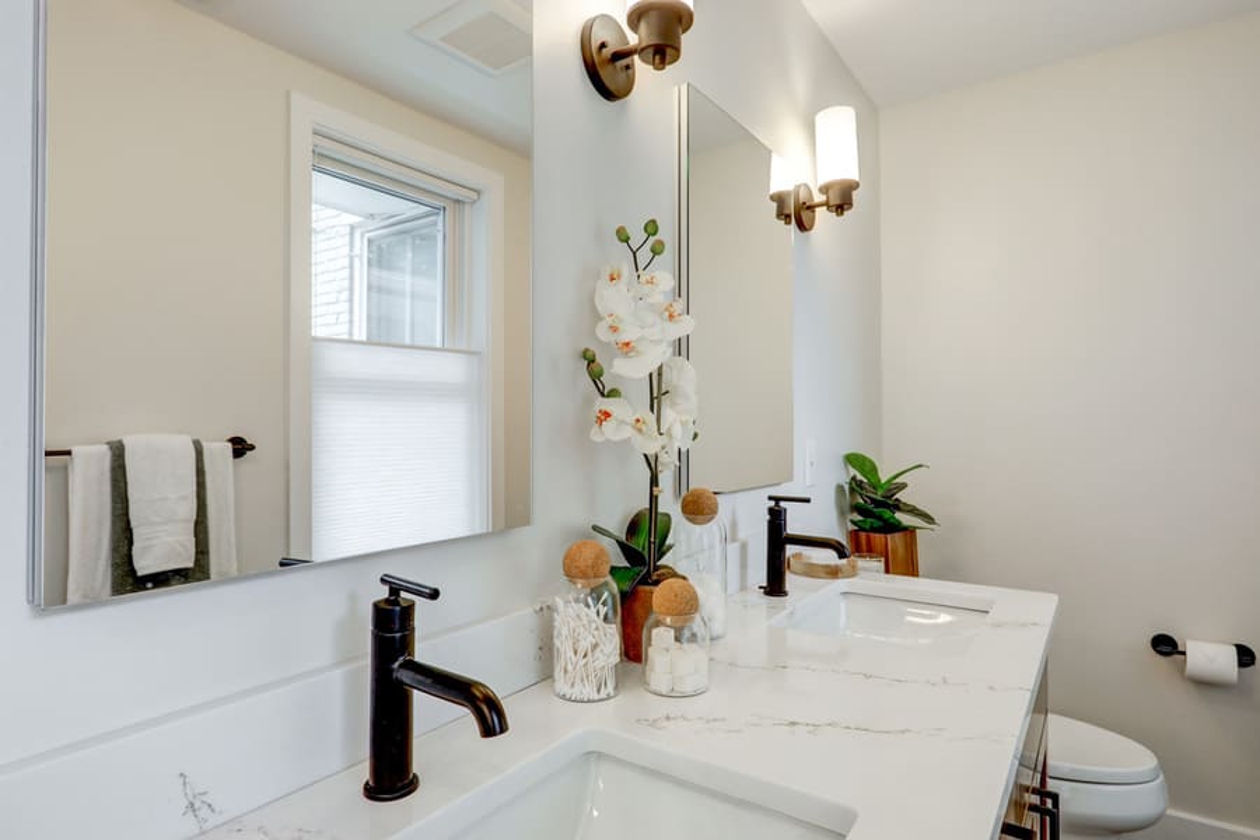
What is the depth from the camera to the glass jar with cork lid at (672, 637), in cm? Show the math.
Opposite edges: (677, 577), (676, 697)
Real span parallel to the image plane ≈ 15.1 cm
Span in the image = sqrt((677 - 676)^2 + (697 - 577)^2) = 120 px
Focal length ≈ 690 px
Distance = focal length * real span / span in the image = 690 * 15.1 / 120 = 86.8 cm
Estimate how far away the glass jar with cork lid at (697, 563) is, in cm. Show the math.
Opposite edges: (706, 488), (711, 638)
Real span parallel to the image plane ≈ 25.7 cm
Span in the image = sqrt((711 - 706)^2 + (638 - 488)^2) = 150 px
Distance = focal length * real span / span in the image = 690 * 25.7 / 150 = 118.2 cm
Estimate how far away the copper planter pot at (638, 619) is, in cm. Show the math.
Opposite edges: (640, 585), (630, 662)
Real span parallel to the image plane ≈ 11.1 cm
Span in the image = sqrt((640 - 630)^2 + (662 - 585)^2) = 78 px
Distance = focal length * real span / span in the image = 690 * 11.1 / 78 = 98.2 cm
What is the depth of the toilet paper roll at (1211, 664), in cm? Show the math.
Opposite edges: (1184, 662), (1238, 662)
Real span parallel to the image plane ≈ 15.0 cm
Span in the image = 1238 - 1184 = 54 px
Distance = focal length * real span / span in the image = 690 * 15.0 / 54 = 191.7 cm
